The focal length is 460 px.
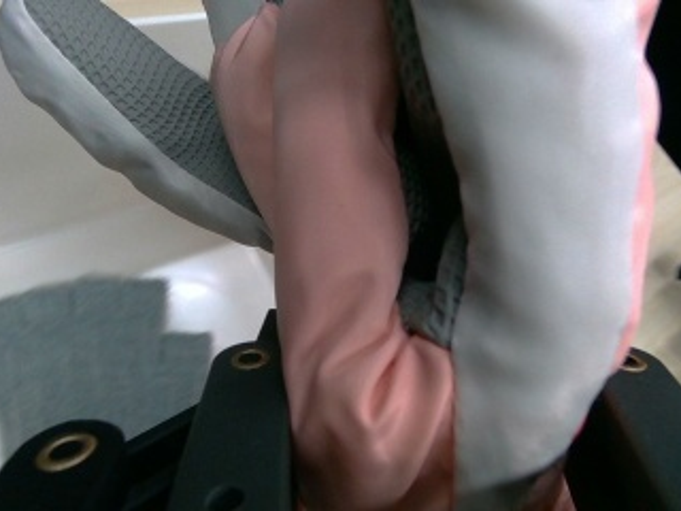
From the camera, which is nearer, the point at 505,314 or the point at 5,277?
the point at 505,314

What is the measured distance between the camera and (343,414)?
62 millimetres

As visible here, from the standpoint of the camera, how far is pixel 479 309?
0.203ft

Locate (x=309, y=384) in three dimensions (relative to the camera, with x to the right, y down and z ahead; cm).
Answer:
(-0.4, 1.8, 6.6)

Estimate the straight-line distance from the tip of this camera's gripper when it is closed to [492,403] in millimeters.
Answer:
52

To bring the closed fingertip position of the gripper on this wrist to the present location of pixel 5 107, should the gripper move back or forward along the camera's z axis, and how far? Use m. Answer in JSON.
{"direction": "forward", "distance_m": 0.100}

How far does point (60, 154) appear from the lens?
0.824 ft

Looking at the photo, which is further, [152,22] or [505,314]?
[152,22]

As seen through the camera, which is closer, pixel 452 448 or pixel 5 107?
pixel 452 448

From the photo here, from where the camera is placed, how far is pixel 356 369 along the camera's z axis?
63 mm

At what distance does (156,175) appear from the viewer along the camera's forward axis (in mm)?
89

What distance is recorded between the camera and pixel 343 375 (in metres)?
0.063

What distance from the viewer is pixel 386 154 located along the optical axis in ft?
0.210

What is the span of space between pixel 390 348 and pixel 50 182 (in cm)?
26.4

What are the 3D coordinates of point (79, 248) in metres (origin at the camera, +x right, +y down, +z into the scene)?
(-0.162, -0.005, 0.297)

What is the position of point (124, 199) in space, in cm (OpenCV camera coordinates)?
(-13.9, -3.6, 30.7)

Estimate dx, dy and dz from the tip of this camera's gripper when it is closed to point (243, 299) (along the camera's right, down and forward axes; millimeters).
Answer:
(-81, 22, 204)

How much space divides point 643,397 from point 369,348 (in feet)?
0.137

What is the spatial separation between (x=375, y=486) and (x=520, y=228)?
3.9 centimetres

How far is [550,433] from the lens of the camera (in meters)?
0.062

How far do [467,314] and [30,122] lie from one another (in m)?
0.241

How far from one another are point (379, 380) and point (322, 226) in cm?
2.3

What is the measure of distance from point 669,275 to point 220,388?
55.1cm

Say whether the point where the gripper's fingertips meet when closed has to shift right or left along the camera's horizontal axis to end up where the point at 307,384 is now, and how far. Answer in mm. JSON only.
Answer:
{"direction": "left", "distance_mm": 21}

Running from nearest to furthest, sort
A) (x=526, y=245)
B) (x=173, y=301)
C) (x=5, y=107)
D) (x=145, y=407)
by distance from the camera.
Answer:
(x=526, y=245) → (x=5, y=107) → (x=145, y=407) → (x=173, y=301)

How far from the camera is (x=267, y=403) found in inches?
2.68

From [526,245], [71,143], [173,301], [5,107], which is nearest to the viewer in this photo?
[526,245]
